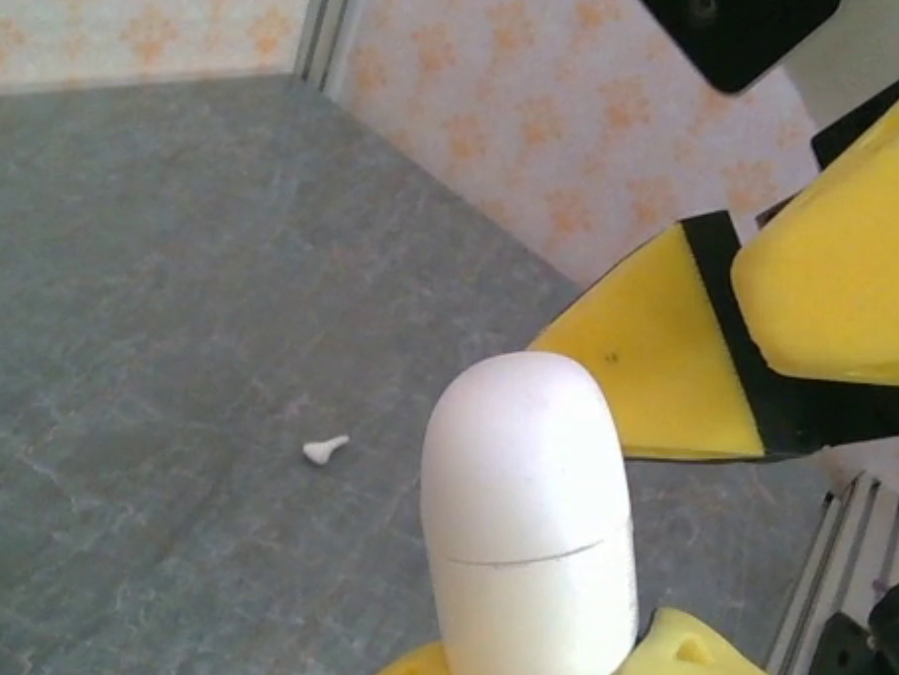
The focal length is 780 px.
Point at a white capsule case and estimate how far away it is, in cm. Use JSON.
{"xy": [520, 527], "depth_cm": 7.2}
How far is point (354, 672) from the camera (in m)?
0.391
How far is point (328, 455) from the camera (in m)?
0.478
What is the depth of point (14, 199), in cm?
52.9
